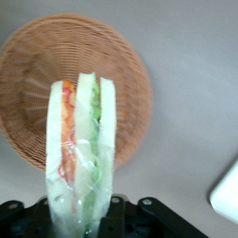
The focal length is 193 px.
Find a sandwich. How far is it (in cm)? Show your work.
Pixel: (82, 149)
Opposite edges: (47, 155), (113, 155)
Span in pixels = 113 − 47 = 66 px
True span ≈ 3.6 cm
Depth = focal length × true span ÷ span in pixels = 193 × 3.6 ÷ 66 = 10.5 cm
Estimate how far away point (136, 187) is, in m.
0.433
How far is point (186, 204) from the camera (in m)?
0.430
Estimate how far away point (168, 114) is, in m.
0.384
